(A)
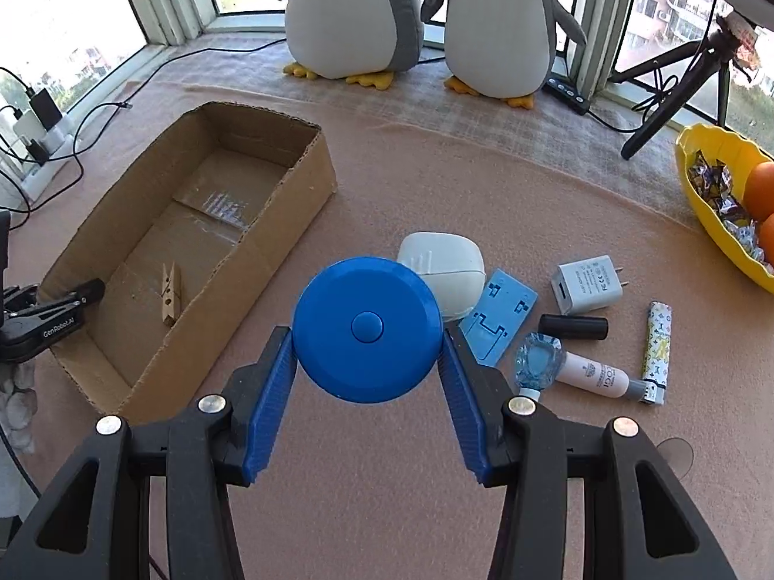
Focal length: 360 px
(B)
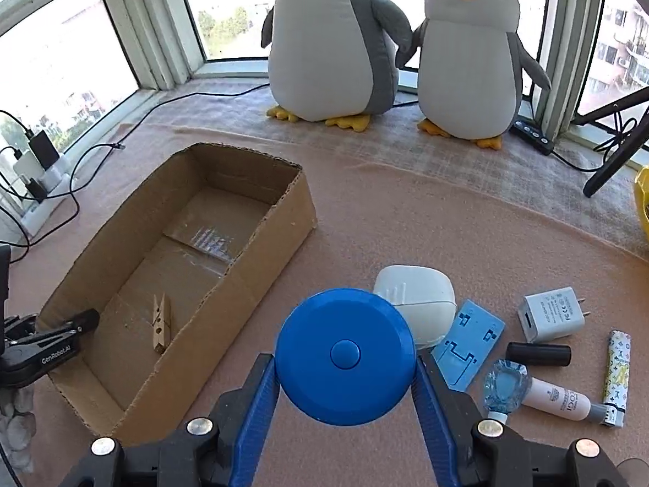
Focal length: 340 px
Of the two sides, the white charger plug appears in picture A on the right.
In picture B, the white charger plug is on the right.
